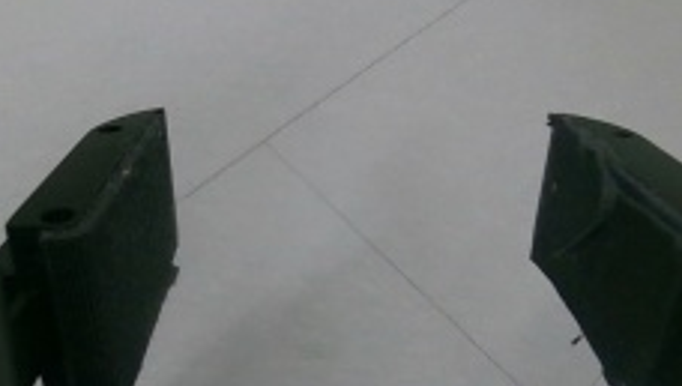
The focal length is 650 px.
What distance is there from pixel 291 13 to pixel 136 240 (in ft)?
0.360

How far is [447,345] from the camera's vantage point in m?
0.139

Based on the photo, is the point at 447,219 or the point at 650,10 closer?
the point at 447,219

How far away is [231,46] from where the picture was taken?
0.586 feet

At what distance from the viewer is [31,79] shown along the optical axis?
0.168 m

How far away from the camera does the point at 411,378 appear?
13.4cm

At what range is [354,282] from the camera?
145 mm

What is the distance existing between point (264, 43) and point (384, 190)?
56 mm

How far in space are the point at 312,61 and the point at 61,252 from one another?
113 millimetres

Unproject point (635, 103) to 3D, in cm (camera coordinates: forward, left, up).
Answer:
(17.7, -7.8, 2.4)

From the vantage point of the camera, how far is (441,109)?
6.76 inches

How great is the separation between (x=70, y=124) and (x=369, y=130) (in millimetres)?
76

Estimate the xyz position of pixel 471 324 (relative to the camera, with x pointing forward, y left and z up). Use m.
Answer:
(0.141, -0.028, -0.029)

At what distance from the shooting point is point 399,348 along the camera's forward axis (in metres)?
0.138

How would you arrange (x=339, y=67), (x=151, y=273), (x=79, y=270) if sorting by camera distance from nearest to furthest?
(x=79, y=270) → (x=151, y=273) → (x=339, y=67)

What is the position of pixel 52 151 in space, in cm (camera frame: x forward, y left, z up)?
(15.7, 7.1, 1.0)

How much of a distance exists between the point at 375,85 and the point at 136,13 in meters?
0.071

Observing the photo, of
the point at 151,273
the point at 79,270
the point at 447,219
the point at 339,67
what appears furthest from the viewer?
the point at 339,67

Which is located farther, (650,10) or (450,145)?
(650,10)

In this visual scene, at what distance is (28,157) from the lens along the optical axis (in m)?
0.156

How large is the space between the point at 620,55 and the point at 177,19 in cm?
12.4

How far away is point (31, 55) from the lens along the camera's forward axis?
6.79 inches

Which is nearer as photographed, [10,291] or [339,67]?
[10,291]
